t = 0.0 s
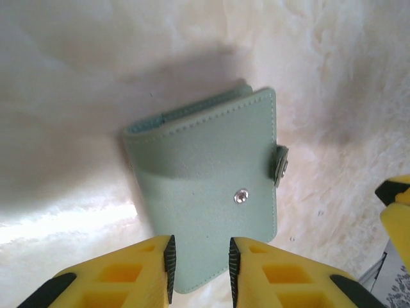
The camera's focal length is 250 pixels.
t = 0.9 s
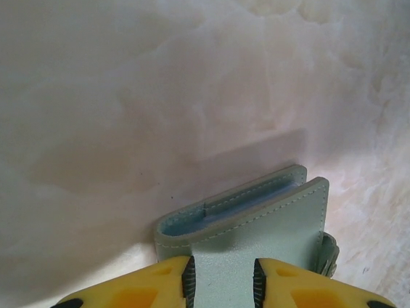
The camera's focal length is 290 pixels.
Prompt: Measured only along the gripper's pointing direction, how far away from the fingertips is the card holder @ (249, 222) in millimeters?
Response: 11 millimeters.

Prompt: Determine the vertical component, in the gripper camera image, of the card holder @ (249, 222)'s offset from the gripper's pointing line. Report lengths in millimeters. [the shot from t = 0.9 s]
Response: Up 11 millimeters.

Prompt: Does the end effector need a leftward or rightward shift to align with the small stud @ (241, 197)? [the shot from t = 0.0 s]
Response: Right.

